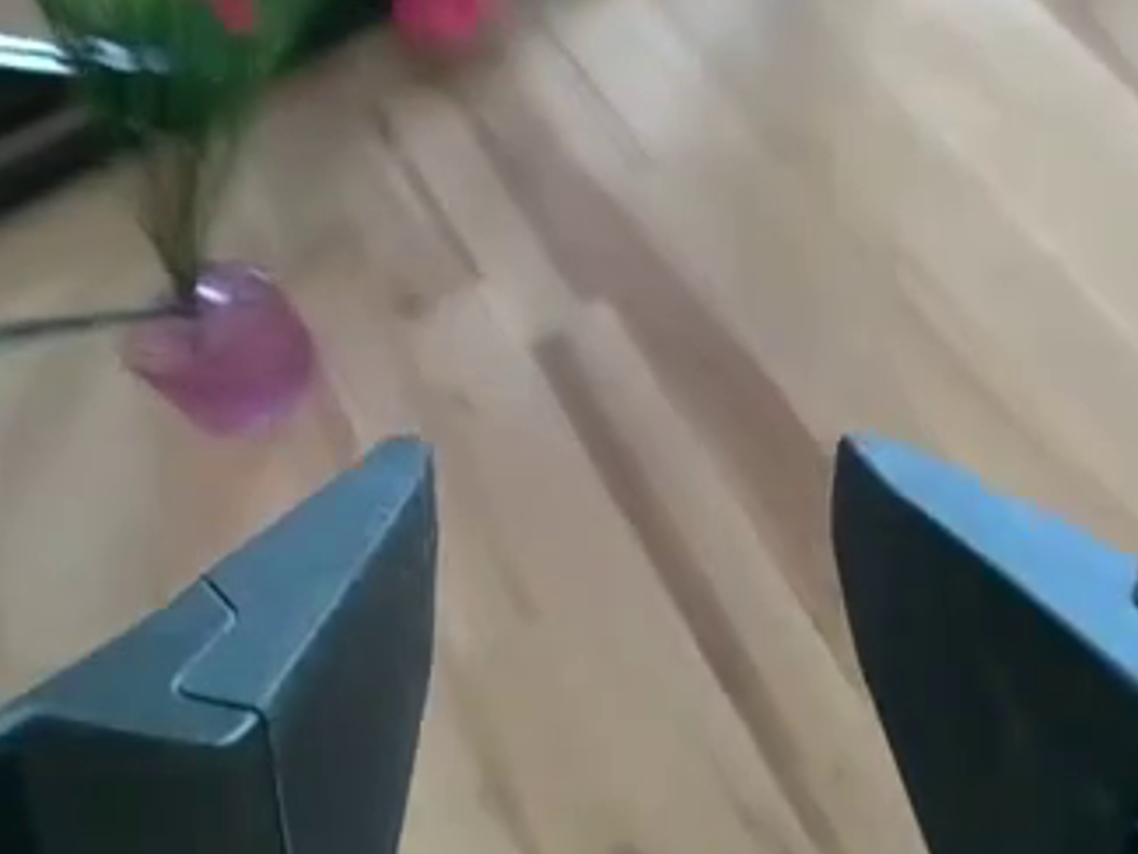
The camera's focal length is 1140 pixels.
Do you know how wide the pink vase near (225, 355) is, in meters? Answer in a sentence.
To grasp the pink vase near (225, 355), the gripper must open about 0.066 meters.
